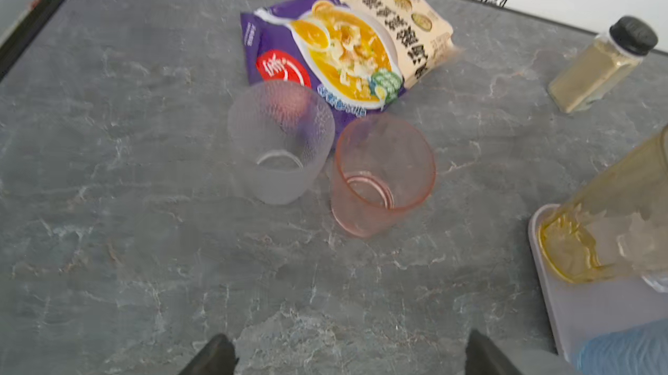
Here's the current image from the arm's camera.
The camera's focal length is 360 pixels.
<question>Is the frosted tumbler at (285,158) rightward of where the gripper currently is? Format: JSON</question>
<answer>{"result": false}</answer>
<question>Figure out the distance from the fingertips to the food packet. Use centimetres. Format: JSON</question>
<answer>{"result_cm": 33.0}</answer>
